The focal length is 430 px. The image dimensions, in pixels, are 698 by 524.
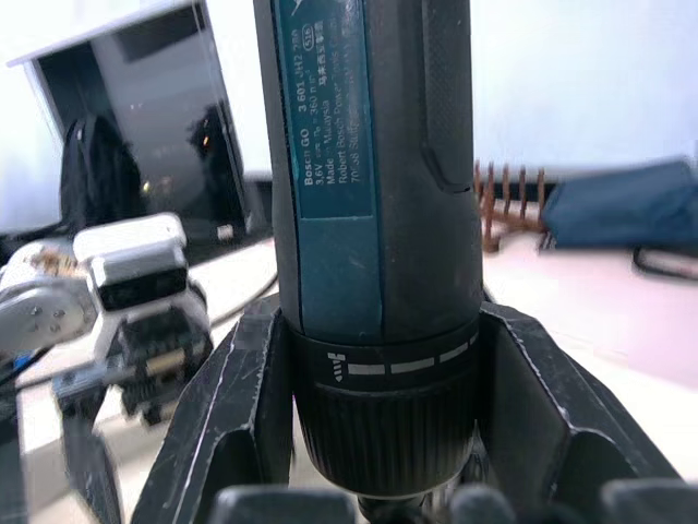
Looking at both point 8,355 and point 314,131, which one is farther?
point 8,355

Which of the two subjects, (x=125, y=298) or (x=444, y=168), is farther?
(x=125, y=298)

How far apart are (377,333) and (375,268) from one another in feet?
0.03

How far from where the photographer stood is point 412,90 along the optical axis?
0.06 m

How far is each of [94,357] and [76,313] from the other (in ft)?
0.30

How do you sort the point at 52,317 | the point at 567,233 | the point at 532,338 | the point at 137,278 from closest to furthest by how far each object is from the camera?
the point at 532,338, the point at 137,278, the point at 52,317, the point at 567,233

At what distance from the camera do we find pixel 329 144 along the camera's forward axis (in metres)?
0.07

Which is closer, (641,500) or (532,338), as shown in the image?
(641,500)

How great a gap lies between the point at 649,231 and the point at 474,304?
552 mm

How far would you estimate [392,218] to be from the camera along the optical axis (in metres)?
0.06

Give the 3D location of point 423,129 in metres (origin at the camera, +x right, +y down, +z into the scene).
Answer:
(0.011, -0.019, 0.064)

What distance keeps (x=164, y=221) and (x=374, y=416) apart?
17.5cm

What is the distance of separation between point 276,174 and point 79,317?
0.28 meters

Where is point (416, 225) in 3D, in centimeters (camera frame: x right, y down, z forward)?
(1.0, -0.5, 6.5)

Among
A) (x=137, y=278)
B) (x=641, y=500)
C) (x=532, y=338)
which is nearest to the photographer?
(x=641, y=500)

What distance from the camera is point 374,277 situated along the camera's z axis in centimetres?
6.6

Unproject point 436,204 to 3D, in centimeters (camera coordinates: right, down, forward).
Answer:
(1.3, -0.8, 6.6)

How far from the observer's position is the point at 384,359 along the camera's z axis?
68 mm

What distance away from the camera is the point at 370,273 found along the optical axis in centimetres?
6.6

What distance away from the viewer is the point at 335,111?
6.3 cm

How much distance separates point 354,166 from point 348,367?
0.105 ft

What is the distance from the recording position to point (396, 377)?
0.07 meters

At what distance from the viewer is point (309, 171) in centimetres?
6.6
